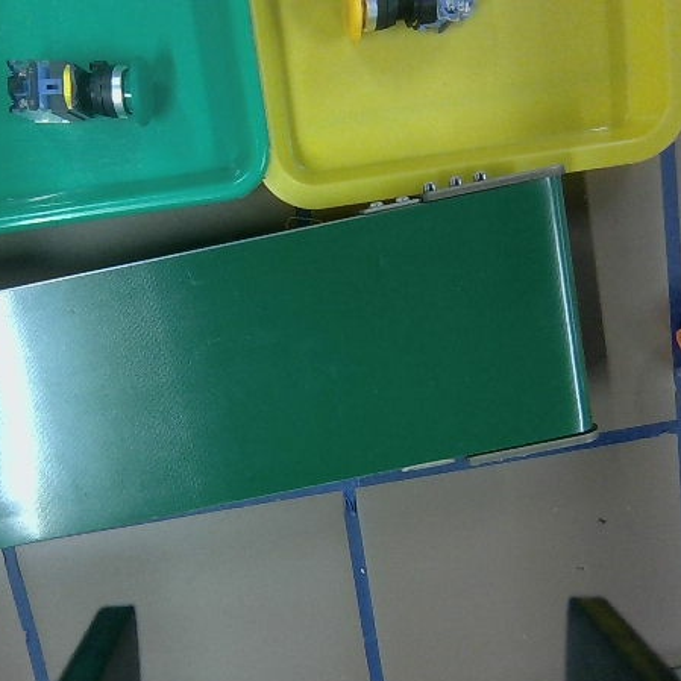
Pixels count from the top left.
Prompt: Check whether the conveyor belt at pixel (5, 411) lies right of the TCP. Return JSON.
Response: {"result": false}

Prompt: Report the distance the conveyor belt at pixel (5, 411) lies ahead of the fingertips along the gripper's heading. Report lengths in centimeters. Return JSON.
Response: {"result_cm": 25.0}

